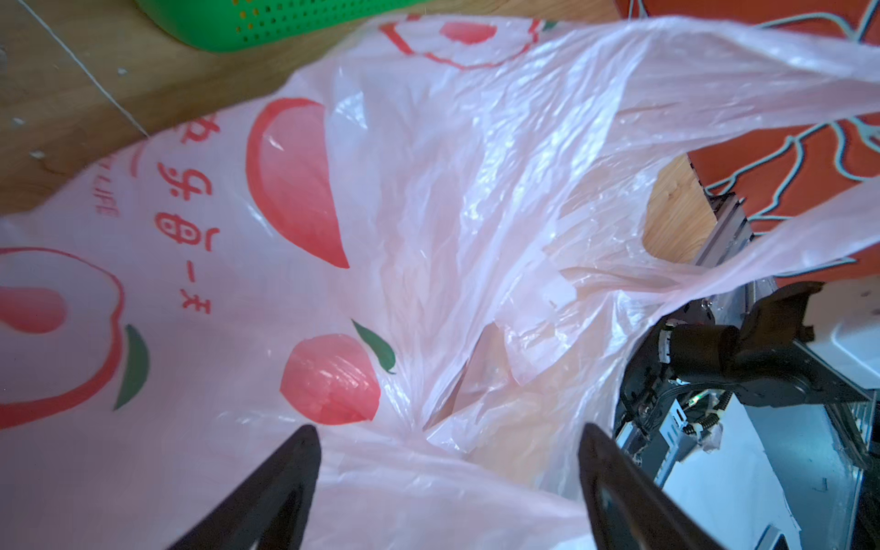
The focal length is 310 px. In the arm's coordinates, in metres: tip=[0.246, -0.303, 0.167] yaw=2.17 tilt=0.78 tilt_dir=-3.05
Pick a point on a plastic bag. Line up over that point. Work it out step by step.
Plastic bag: at (472, 170)
Spot straight below the gripper: (358, 378)
Error right in the picture ≈ 0.010 m
Error up in the picture ≈ 0.084 m
Picture right, in the arm's axes = (cos(yaw), sin(yaw)) = (cos(2.17), sin(2.17)) = (-0.564, 0.826)
Picture up, in the arm's axes = (-sin(yaw), cos(yaw)) = (-0.826, -0.564)
Move = error right × picture right + error up × picture up = 0.010 × (-0.564, 0.826) + 0.084 × (-0.826, -0.564) = (-0.075, -0.039) m
New position = tip + move = (0.246, -0.303) + (-0.075, -0.039) = (0.171, -0.342) m
Length of the move = √((-0.075)² + (-0.039)²) = 0.085 m
Already lined up (within 0.02 m)? 0.085 ≥ 0.02, so no
